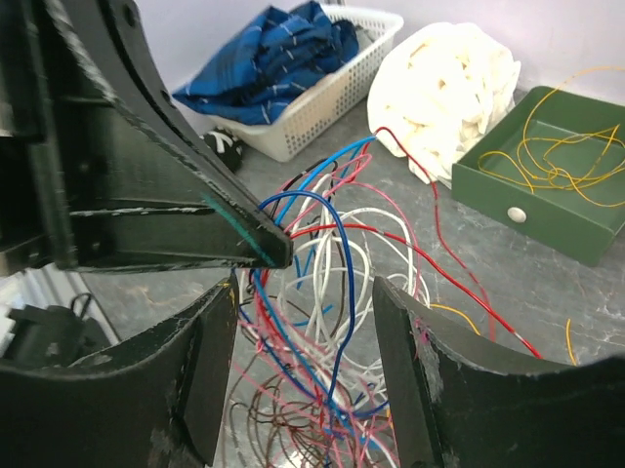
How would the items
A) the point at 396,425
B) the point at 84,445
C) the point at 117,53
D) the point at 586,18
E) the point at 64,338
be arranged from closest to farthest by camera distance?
the point at 84,445
the point at 396,425
the point at 117,53
the point at 64,338
the point at 586,18

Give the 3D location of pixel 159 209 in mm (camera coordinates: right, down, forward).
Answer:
(-57, -10, 144)

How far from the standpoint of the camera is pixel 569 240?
0.42 meters

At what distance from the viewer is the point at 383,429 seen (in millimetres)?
366

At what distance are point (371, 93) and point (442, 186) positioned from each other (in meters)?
0.20

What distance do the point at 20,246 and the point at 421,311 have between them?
0.13 metres

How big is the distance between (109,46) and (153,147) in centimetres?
3.5

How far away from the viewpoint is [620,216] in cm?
43.8

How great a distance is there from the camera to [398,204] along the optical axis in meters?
0.54

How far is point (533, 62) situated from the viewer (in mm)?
608

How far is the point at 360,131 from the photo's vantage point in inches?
25.76

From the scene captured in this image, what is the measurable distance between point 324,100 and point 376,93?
0.09 m

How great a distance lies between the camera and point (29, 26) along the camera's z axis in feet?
0.37

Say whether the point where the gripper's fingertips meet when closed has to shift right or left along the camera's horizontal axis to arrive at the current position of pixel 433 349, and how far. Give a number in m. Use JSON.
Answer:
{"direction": "right", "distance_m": 0.028}

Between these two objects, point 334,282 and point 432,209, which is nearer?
point 334,282

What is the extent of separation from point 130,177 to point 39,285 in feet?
2.05

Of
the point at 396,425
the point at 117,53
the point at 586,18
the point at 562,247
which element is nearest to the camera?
the point at 396,425

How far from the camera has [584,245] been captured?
406 millimetres

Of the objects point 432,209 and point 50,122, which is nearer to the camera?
point 50,122

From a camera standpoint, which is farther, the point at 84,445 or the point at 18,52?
the point at 18,52

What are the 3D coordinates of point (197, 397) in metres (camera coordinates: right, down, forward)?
(-0.028, 0.040, 0.094)

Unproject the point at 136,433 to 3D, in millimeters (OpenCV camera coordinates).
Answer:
(-29, 33, 62)

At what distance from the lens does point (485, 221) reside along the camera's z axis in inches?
19.25

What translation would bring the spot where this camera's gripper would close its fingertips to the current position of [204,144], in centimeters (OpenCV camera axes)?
(-4.1, -5.7, 0.6)

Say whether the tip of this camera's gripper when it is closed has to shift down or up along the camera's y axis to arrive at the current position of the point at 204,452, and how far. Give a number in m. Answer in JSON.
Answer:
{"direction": "down", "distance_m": 0.037}

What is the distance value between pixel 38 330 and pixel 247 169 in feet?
1.30

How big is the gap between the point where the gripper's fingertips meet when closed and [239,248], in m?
0.03
